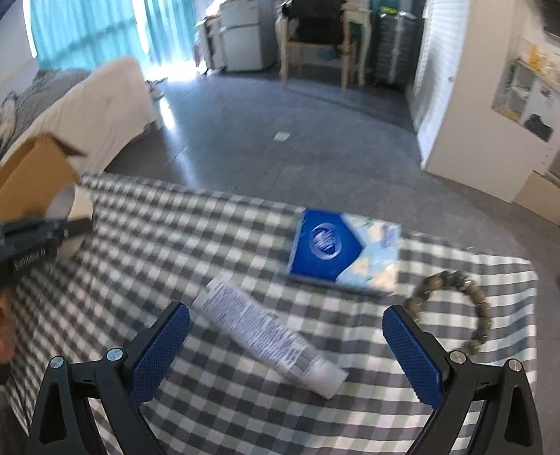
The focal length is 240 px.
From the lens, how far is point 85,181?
0.25 m

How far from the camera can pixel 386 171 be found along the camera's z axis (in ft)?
3.25

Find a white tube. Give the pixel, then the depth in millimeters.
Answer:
(264, 332), 141 millimeters

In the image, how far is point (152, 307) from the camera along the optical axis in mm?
161

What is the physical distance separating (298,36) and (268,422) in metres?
1.78

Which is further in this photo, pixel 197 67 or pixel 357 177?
pixel 197 67

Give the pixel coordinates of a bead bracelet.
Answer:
[462, 286]

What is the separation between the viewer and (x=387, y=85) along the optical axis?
1.65m

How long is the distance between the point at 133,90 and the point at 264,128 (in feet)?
2.80

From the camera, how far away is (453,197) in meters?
0.89

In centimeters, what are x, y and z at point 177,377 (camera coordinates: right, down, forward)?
(-7.0, 10.0, 12.8)

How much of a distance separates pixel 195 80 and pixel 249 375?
2.69m

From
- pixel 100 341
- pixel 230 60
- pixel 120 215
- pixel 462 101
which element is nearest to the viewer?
pixel 100 341

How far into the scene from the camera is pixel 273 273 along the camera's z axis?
0.17 metres

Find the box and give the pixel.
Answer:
(30, 182)

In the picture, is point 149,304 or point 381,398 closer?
point 381,398

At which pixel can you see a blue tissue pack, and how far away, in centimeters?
(341, 247), 15.6 centimeters

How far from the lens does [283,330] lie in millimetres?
138

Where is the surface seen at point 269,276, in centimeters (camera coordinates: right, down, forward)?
(-0.8, 3.5, 17.1)

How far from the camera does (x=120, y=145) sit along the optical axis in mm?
1121

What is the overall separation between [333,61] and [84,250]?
256.4cm
